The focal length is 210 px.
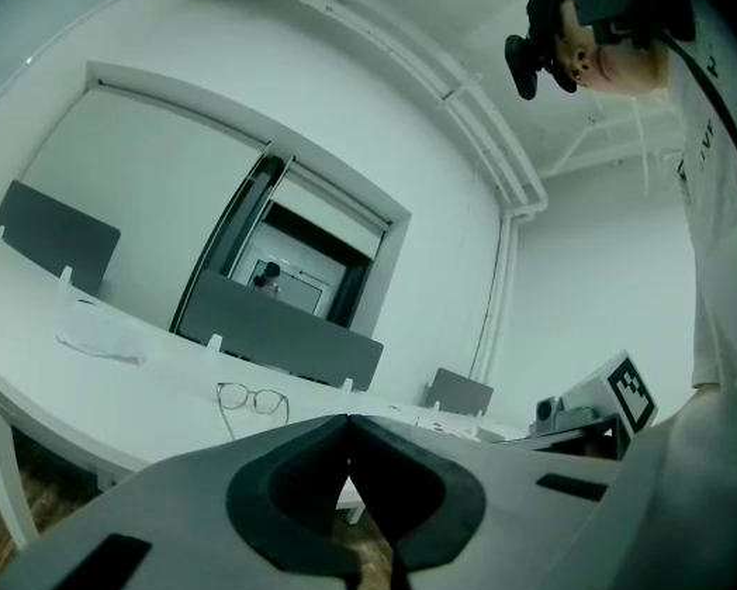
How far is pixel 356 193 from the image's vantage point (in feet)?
4.06

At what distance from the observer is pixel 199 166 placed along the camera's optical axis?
0.77m

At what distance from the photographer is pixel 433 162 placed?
1.47 m

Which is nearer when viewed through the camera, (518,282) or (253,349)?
(253,349)

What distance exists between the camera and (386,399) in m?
1.03

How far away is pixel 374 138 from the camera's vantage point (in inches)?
45.88

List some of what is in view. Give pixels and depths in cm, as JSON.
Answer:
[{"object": "walls", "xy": [452, 293], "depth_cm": 149.3}]

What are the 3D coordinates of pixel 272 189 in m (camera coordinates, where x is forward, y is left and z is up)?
(1.025, 0.507, 0.581)

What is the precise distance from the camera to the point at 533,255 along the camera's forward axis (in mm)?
1900

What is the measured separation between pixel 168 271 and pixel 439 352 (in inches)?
63.89

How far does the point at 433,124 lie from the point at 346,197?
3.736ft

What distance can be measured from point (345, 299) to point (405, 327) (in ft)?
1.38

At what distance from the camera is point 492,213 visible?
1.99 m

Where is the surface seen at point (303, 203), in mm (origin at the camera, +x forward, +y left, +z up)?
(1118, 358, 520)

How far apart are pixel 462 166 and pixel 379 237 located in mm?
1130

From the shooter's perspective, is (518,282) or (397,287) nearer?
(397,287)

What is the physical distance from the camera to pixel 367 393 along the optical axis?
41.46 inches

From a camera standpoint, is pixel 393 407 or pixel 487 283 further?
pixel 487 283
